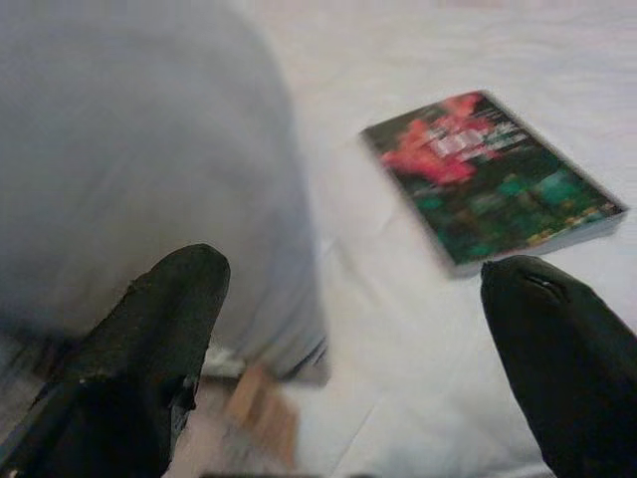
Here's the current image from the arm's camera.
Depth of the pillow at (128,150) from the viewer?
19.9 centimetres.

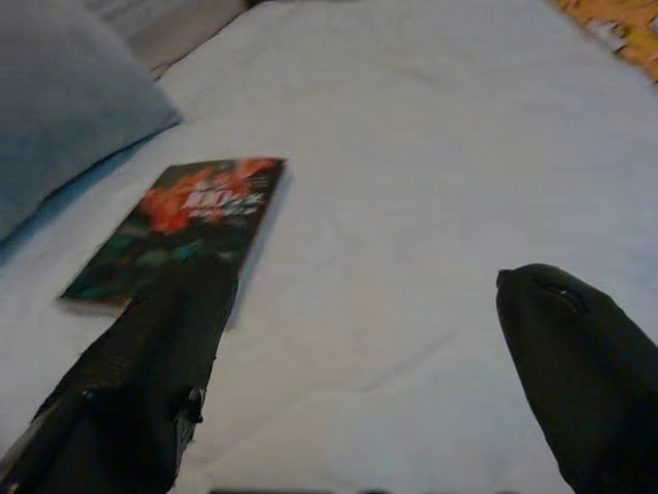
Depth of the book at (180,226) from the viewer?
37.6 centimetres.

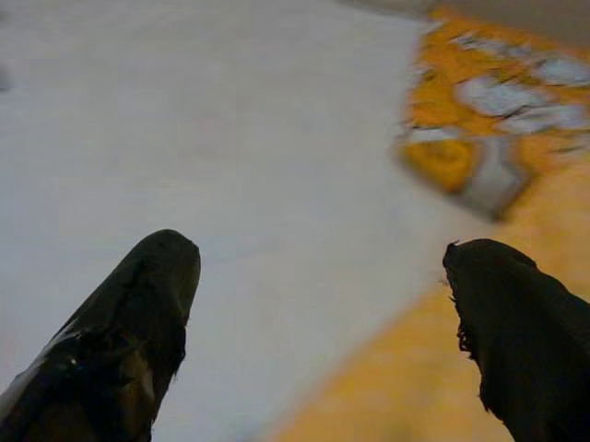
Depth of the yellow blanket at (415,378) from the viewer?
19.7 centimetres.

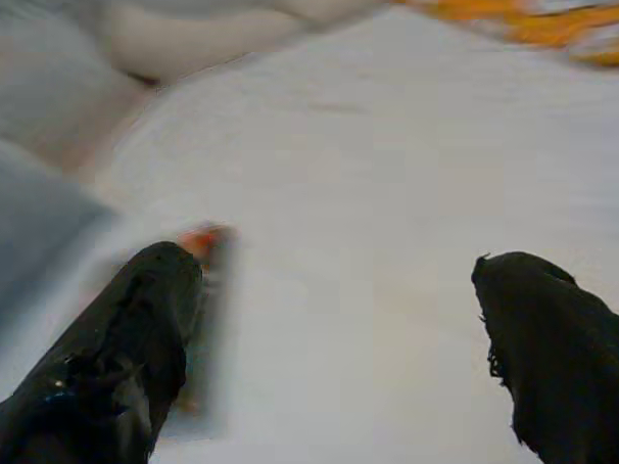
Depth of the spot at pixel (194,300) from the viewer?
9.6 centimetres.

